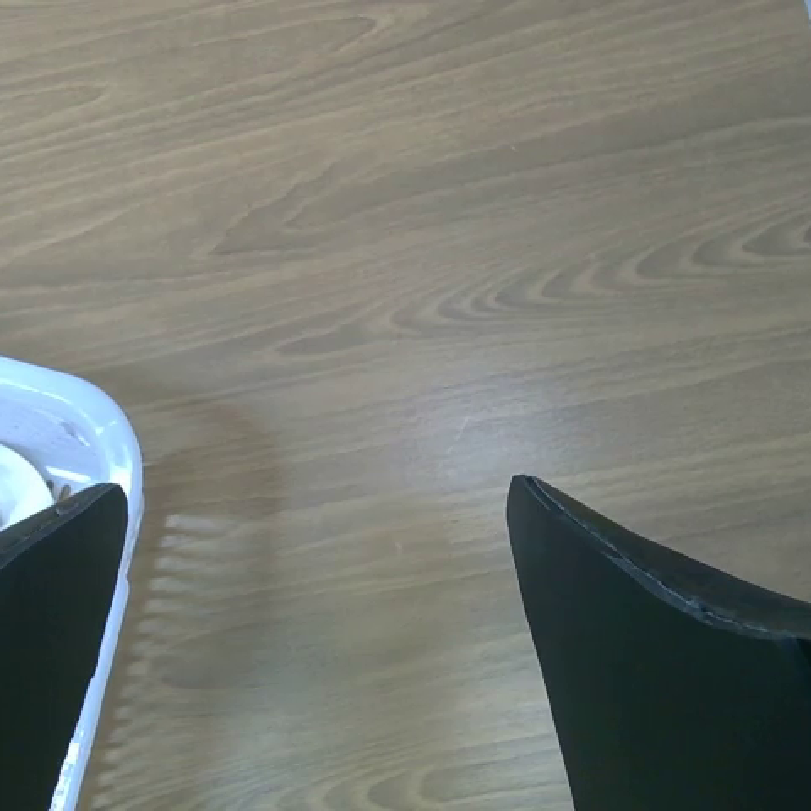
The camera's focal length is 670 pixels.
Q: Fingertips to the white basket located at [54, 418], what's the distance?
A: 5.6 in
